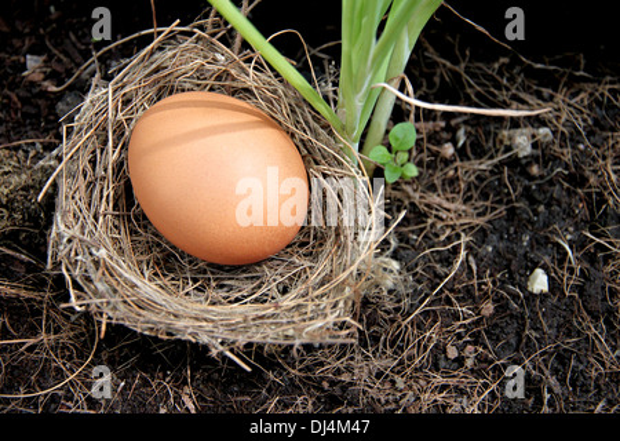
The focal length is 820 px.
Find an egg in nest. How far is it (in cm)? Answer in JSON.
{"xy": [218, 177], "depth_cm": 22.7}
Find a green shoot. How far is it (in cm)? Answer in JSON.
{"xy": [397, 153], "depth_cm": 26.3}
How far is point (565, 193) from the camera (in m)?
0.272
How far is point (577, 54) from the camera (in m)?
0.284
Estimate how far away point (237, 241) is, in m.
0.233
